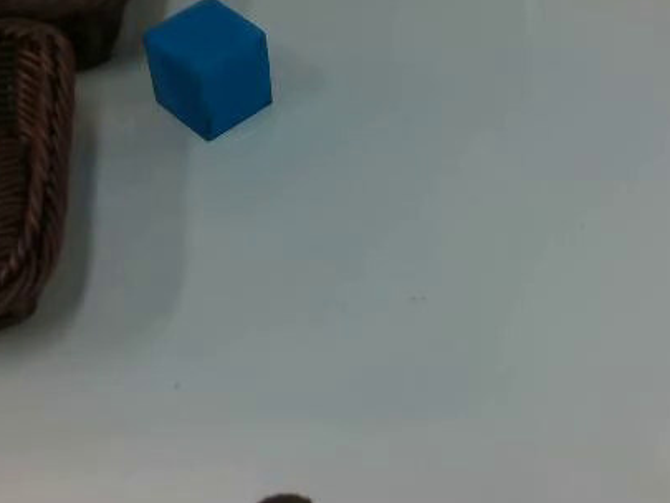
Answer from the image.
farther of the spot at (257,105) and the spot at (550,278):
the spot at (257,105)
the spot at (632,406) depth:
17.6in
closest to lens, the spot at (596,465) or the spot at (515,154):
the spot at (596,465)
estimated depth of the spot at (111,32):
23.5in
3D dist the spot at (596,465) to the spot at (550,278):
4.2in
